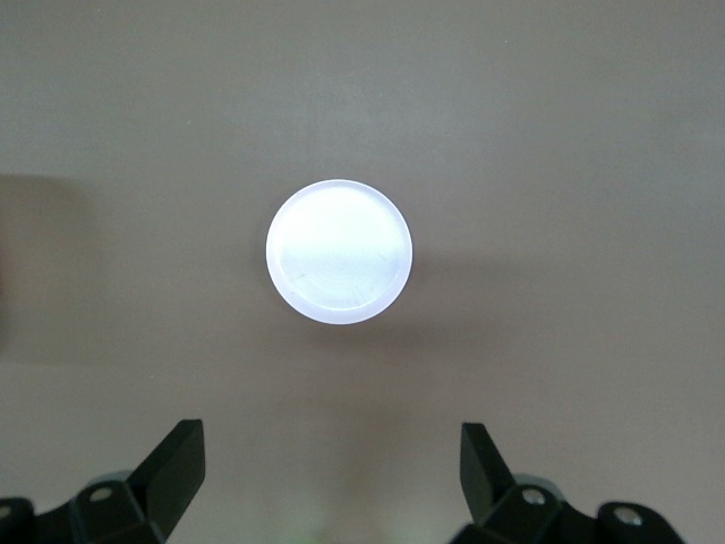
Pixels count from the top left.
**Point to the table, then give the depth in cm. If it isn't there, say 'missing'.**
(331, 477), 63.3 centimeters

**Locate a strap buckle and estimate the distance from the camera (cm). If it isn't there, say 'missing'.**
missing

